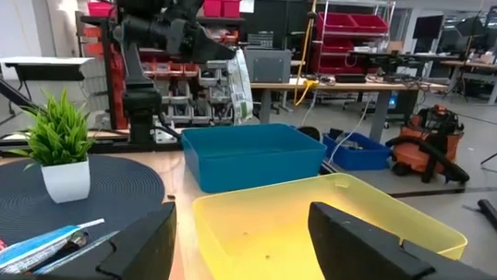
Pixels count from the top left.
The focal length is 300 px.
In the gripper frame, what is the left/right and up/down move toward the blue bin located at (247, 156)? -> right by 42 millimetres / down by 110 millimetres
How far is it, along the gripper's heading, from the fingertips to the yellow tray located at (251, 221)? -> 265 millimetres
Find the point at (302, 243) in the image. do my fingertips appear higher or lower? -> higher
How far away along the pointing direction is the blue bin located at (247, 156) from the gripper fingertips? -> 374 millimetres
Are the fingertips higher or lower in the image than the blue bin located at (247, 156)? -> lower
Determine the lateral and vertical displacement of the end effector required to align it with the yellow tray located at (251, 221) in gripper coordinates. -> right by 40 millimetres / down by 167 millimetres
